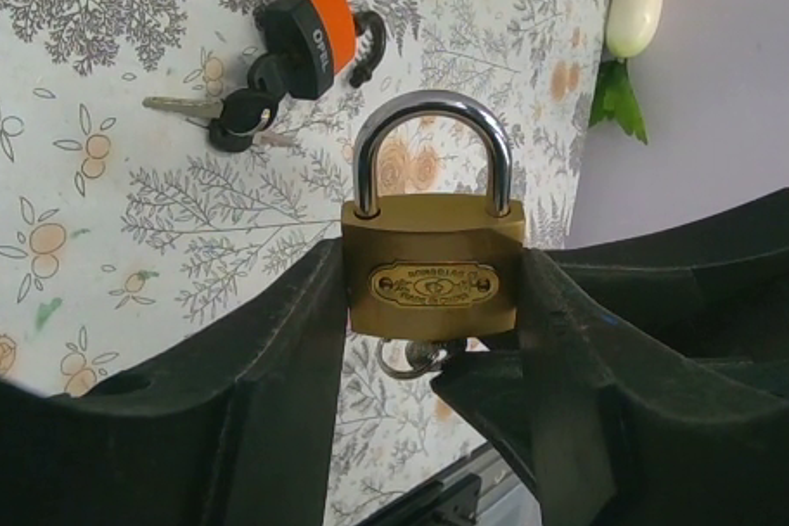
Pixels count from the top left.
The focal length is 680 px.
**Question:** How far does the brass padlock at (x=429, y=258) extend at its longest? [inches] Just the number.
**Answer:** 2.1

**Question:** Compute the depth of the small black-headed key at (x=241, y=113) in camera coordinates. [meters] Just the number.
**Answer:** 0.283

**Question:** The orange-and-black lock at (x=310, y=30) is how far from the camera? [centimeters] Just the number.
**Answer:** 30.0

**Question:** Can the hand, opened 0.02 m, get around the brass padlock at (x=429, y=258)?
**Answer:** No

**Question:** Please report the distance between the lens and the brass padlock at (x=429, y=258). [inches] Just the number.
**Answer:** 5.3

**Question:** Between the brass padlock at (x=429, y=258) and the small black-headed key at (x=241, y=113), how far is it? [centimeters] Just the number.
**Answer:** 17.4

